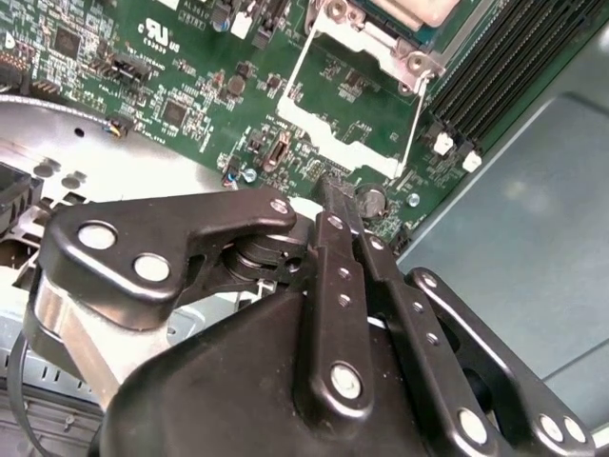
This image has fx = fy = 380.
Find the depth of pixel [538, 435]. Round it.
Around 8 cm.

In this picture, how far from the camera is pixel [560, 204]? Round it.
I'd say 16 cm.

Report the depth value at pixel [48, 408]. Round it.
Approximately 21 cm.

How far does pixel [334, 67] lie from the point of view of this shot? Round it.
Close to 19 cm.

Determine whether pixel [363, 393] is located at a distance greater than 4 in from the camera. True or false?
false

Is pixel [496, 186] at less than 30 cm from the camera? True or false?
true

